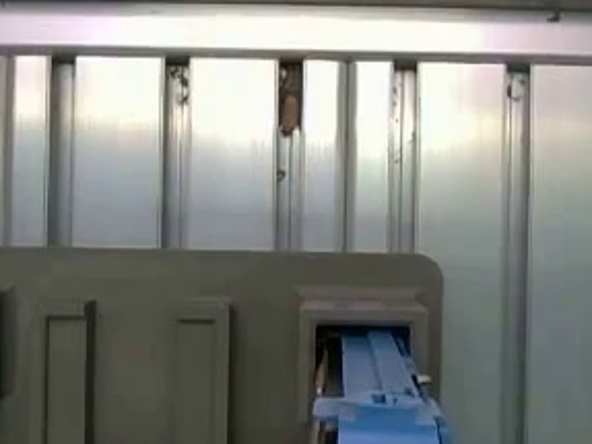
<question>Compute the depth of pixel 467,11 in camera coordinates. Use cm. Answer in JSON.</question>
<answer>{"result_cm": 28.6}</answer>
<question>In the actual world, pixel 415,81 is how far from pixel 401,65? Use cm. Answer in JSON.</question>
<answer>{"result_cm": 0.8}</answer>
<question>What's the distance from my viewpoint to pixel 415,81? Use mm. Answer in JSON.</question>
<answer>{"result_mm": 288}</answer>
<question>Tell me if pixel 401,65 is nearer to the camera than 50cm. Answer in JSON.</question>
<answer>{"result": true}</answer>
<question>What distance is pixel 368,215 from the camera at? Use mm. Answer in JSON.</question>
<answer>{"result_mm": 287}</answer>
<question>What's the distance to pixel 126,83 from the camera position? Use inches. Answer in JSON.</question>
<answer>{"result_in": 11.4}</answer>
